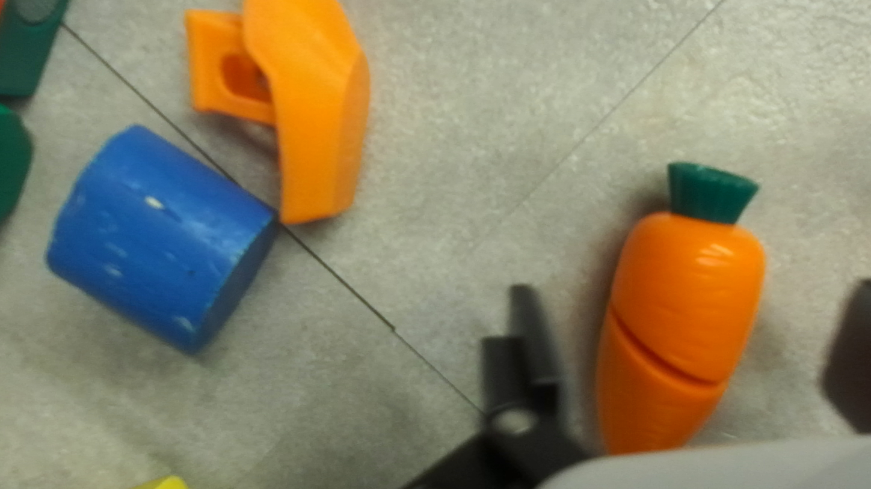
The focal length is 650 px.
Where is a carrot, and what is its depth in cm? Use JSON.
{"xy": [689, 271], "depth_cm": 14.7}
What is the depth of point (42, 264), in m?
0.184
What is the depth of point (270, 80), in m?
0.139
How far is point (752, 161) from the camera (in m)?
0.168
